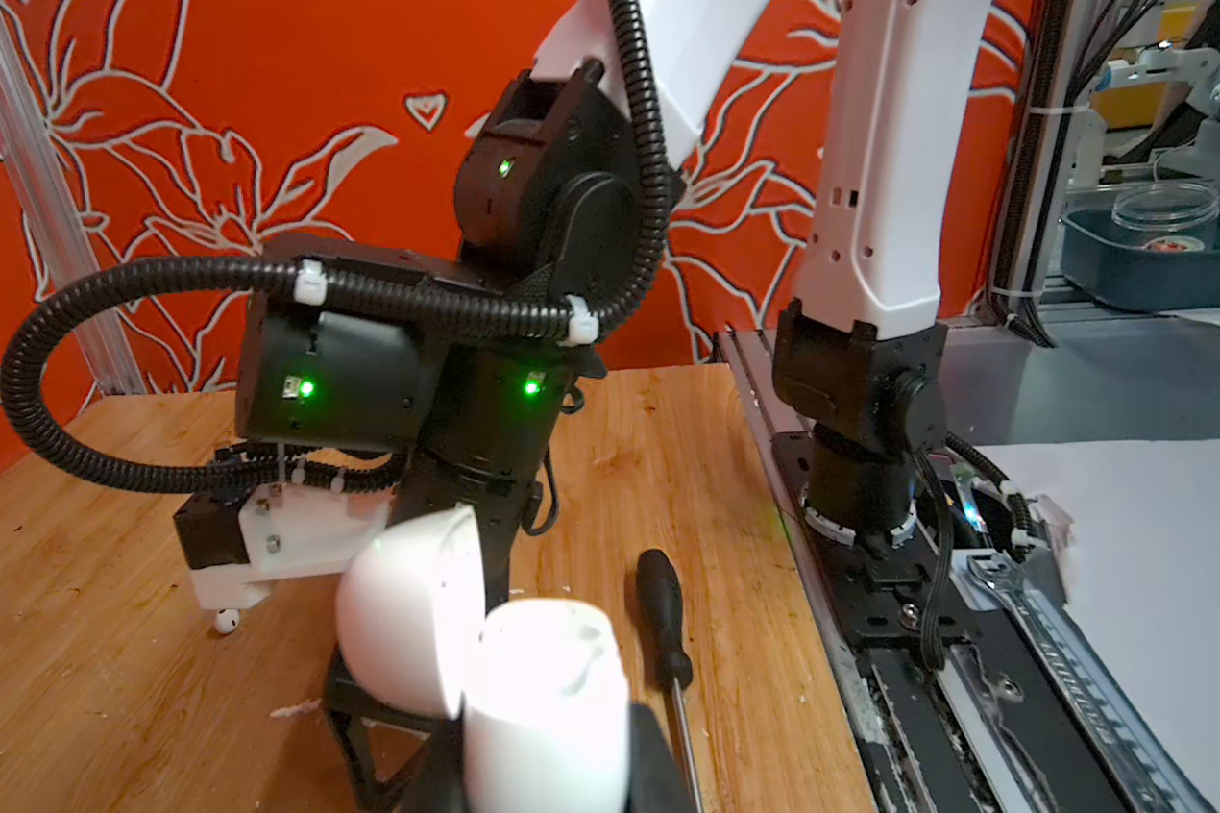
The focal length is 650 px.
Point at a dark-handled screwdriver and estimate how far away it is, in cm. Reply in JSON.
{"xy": [655, 579], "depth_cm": 38.4}
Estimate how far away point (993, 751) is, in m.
0.303
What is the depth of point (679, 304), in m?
0.720
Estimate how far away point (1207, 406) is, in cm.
51.1
